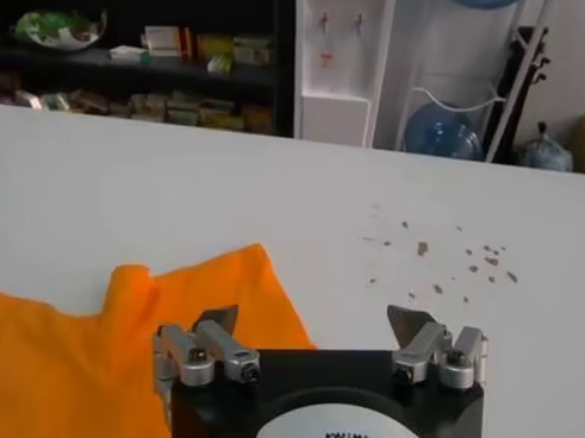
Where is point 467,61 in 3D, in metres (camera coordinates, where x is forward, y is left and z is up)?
(1.515, -0.675, 0.608)

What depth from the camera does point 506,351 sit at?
0.261 metres

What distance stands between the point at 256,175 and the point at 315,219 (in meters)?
0.088

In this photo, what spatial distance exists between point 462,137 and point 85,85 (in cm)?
174.1

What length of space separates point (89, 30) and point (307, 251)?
176.5 cm

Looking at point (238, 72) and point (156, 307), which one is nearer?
point (156, 307)

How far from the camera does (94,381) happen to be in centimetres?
24.1

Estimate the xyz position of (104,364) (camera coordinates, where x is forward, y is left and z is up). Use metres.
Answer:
(0.250, 0.120, -0.093)

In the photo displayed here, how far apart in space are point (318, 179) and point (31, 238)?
265 mm

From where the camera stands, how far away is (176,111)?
177.9 centimetres

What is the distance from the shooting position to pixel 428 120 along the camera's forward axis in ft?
4.722

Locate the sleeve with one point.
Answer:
(207, 298)

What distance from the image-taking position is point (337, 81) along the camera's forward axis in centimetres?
133.8

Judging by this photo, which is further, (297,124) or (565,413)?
(297,124)

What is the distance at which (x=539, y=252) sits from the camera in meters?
0.331

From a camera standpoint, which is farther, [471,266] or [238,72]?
[238,72]

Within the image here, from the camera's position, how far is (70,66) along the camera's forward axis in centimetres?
156.8

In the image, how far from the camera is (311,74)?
132.6 centimetres
